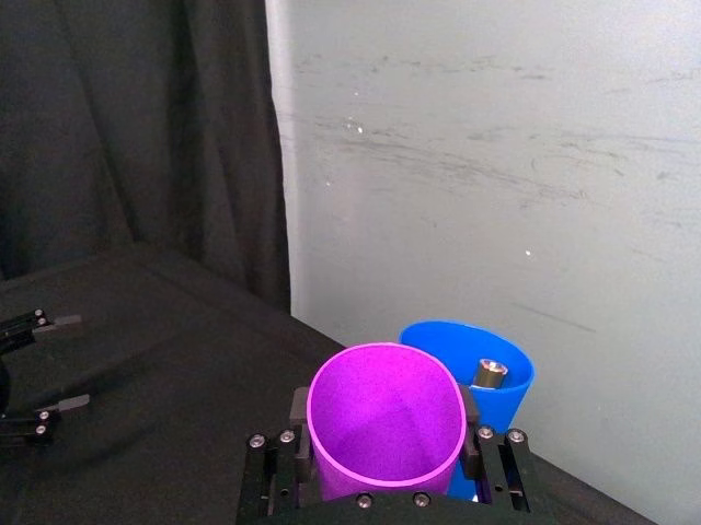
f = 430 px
From the camera's viewpoint, is point (667, 153) closer in than point (405, 510)? (yes/no)
=> No
From the camera's viewpoint, is point (657, 354) closer in than point (278, 214)? (yes/no)
=> Yes
From the camera's viewpoint, is point (60, 462) closer in than point (516, 24)? (yes/no)
=> Yes
What distance is point (567, 141) from the camera at (centimetres)?
=> Around 54.0 cm
How far off is point (516, 24) from point (405, 510) (centimetres)?
=> Around 59.3 cm
Could you work out the distance between point (657, 354) and point (278, 214) (centimetres)?
=> Around 69.1 cm
